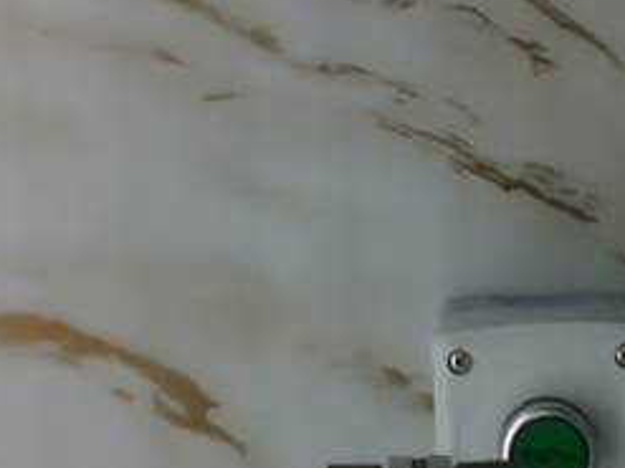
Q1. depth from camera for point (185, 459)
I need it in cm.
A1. 43.7 centimetres

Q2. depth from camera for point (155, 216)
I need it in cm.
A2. 43.1 centimetres

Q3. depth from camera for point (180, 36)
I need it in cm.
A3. 42.4 centimetres

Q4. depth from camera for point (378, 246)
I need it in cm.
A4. 42.0 centimetres

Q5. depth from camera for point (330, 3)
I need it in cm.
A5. 41.4 centimetres

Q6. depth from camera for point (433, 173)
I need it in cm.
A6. 41.4 centimetres

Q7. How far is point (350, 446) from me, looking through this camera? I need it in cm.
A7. 42.8 centimetres

